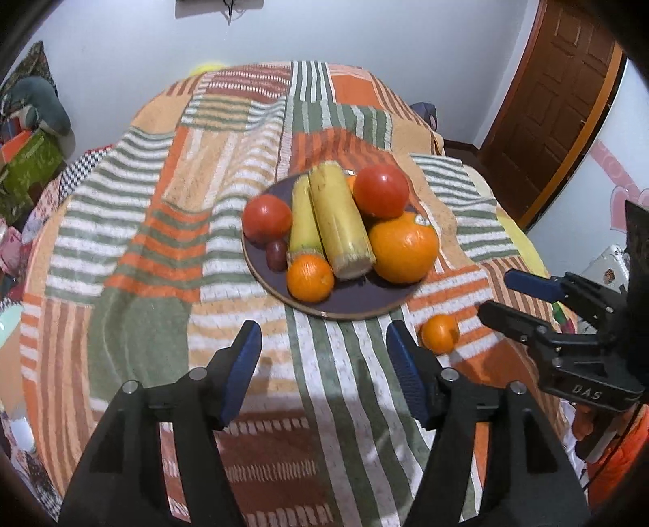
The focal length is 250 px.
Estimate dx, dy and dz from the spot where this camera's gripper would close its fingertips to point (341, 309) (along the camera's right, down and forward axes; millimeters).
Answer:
(13, 3, 67)

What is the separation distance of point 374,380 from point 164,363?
0.16 m

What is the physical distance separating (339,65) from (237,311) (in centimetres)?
71.5

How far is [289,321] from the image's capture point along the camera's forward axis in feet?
0.63

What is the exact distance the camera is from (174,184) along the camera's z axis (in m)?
0.25

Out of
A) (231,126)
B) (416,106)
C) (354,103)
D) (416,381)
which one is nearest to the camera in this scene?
(416,381)

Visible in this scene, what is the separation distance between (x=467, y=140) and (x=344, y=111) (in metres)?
1.99

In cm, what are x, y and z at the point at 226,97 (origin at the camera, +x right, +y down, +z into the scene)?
(-18.7, -31.0, 36.9)

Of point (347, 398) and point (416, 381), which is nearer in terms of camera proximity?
point (416, 381)

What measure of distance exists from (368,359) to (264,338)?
83mm

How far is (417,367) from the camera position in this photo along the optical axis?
80 mm

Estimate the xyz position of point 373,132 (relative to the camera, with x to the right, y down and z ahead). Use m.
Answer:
(0.090, -0.241, 0.417)

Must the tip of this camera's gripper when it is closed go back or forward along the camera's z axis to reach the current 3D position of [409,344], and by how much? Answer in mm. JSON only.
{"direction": "back", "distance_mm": 36}

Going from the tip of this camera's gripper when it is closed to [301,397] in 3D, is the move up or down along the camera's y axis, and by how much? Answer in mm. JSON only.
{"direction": "down", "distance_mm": 60}

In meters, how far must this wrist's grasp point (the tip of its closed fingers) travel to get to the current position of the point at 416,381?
0.06

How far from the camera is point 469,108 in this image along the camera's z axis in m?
1.46

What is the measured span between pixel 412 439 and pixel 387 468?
1.15 inches

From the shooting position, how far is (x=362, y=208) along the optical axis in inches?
8.10

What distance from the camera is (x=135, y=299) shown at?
17.4 centimetres

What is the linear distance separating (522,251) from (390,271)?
29.7cm

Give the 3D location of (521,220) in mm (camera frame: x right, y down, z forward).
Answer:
(1061, -222, 1031)

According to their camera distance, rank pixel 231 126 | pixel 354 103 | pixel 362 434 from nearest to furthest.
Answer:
pixel 362 434 → pixel 231 126 → pixel 354 103

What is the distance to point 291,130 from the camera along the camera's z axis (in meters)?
0.37

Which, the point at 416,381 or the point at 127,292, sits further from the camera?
the point at 127,292

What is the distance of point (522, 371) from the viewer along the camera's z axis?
17.7 centimetres

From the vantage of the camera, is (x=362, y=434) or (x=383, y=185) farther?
(x=383, y=185)

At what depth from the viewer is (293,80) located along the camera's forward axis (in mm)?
466
